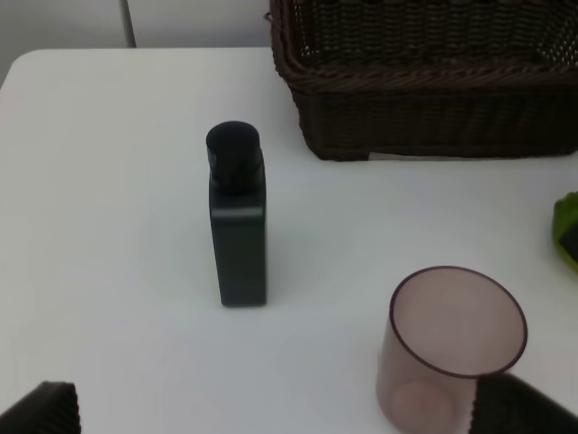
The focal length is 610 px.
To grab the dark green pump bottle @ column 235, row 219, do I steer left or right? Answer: left
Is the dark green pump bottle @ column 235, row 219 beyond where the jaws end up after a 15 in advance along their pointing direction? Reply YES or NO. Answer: NO
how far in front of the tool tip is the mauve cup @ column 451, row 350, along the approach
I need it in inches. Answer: 8
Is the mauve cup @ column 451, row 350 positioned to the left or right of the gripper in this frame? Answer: right
